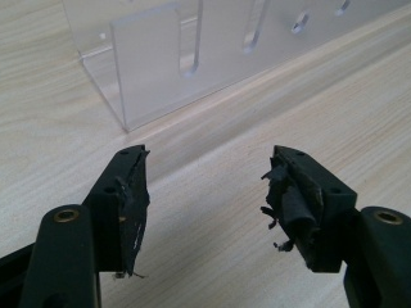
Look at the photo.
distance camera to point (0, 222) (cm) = 12.0
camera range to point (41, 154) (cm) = 13.8
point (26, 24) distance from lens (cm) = 18.0
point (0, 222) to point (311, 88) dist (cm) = 19.3
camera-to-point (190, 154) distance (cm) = 15.2
